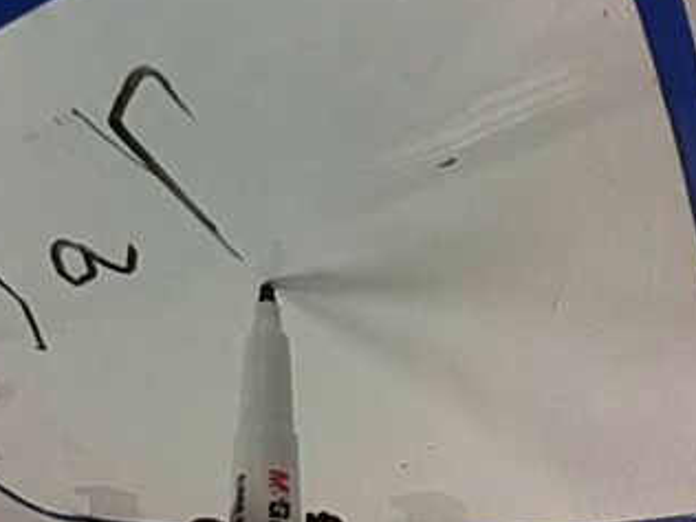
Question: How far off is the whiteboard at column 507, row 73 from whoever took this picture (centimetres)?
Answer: 9.7

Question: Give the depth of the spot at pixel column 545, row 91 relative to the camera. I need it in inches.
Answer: 3.8

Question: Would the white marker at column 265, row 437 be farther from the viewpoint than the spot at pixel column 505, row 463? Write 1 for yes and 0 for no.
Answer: 0

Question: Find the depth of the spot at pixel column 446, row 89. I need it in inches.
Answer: 3.9

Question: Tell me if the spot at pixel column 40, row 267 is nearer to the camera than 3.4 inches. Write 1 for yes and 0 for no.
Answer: 0

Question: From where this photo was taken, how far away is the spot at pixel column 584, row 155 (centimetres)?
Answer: 10.5

